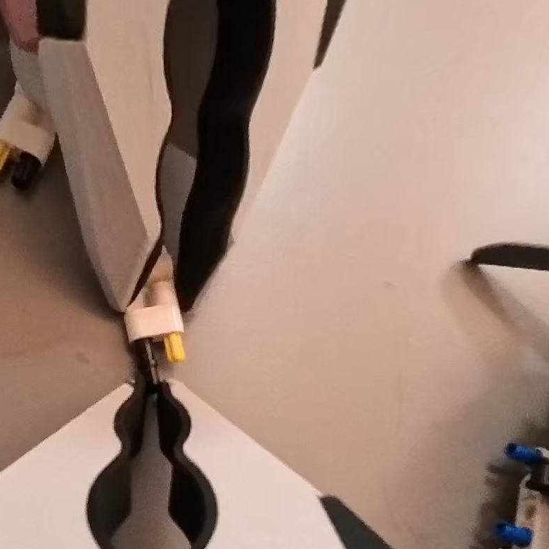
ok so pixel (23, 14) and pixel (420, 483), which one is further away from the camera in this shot pixel (420, 483)
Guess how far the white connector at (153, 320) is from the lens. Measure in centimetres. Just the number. 15.1
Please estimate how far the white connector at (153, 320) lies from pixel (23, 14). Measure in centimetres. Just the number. 7.4
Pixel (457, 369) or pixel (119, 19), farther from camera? pixel (457, 369)
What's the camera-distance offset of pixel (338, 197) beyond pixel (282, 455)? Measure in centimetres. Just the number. 4.0
